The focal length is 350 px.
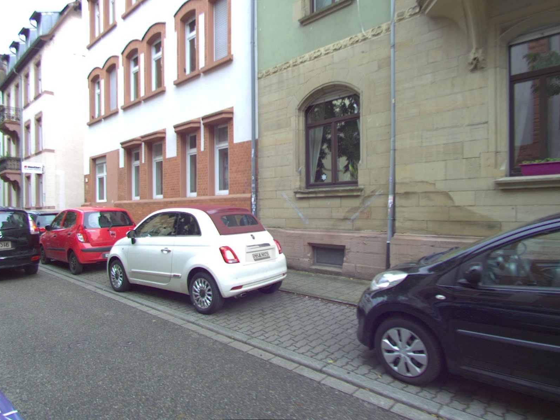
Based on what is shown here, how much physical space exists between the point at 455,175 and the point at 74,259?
7757 mm

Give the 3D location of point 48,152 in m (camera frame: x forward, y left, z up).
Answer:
(20.13, 13.91, 3.38)

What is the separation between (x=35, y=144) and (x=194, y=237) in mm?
22204

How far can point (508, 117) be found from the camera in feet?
17.1

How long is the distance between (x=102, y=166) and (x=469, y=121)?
47.1 feet

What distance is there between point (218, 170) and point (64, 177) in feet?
52.2

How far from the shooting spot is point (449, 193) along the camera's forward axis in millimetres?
5581

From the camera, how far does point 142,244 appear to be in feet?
18.4

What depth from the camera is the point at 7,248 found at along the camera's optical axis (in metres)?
6.66

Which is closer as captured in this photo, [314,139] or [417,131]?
[417,131]

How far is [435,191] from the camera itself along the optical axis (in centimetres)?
572

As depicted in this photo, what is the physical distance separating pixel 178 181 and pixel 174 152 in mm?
924

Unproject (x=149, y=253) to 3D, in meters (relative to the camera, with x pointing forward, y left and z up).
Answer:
(5.42, 2.07, -0.68)

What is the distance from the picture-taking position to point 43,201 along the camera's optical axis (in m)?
20.2

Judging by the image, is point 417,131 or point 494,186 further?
point 417,131

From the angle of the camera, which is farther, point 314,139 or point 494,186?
point 314,139

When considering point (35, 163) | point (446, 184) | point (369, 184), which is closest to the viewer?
point (446, 184)

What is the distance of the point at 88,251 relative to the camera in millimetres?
7578

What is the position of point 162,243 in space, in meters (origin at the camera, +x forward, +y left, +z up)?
(5.31, 1.81, -0.50)

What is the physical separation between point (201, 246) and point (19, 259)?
15.4 ft

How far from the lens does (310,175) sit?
7.92m

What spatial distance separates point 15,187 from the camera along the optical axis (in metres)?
24.8

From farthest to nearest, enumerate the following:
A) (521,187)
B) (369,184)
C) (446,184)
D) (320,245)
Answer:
(320,245)
(369,184)
(446,184)
(521,187)
